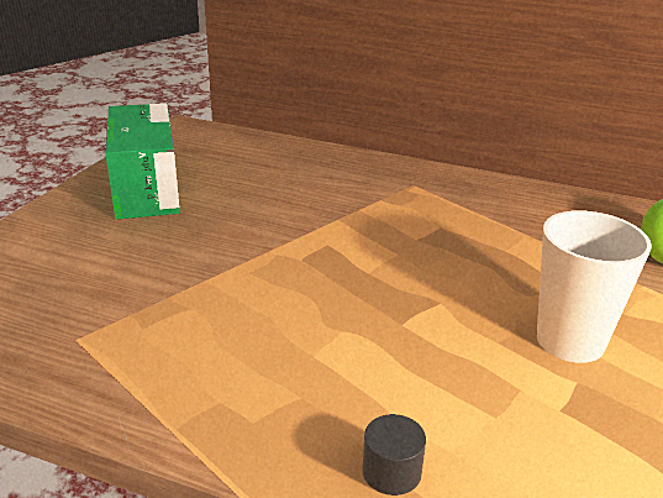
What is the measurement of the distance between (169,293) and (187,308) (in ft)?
0.096

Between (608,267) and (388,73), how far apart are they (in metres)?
0.552

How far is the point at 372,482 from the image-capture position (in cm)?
45.2

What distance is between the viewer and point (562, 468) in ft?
1.543

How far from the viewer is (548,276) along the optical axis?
53.9 centimetres

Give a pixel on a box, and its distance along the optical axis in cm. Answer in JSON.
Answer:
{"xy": [141, 161], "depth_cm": 71.5}

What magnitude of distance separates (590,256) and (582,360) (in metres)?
0.085

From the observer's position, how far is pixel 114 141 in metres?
0.726

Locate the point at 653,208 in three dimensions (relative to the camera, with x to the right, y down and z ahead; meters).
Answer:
(0.310, -0.039, 0.676)

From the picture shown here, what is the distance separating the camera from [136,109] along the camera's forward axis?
2.640 feet

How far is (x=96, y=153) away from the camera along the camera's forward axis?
279.7 cm

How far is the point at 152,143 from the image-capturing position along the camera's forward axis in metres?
0.723

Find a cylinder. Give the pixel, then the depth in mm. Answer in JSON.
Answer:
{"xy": [393, 454], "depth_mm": 437}

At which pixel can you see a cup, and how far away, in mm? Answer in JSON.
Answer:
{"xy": [584, 283], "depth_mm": 515}

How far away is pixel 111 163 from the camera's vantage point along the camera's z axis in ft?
2.325

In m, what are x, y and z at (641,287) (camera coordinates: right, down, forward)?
(0.288, 0.036, 0.655)

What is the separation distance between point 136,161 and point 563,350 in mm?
441
